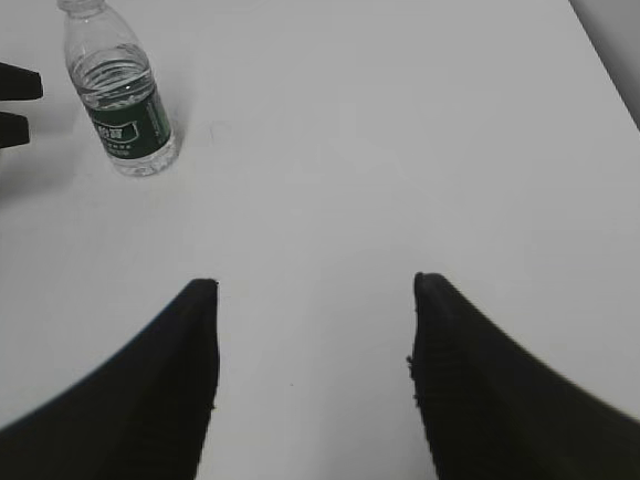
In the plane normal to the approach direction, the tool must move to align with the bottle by 5.3 in left and 0.6 in up.
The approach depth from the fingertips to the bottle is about 10.6 in.
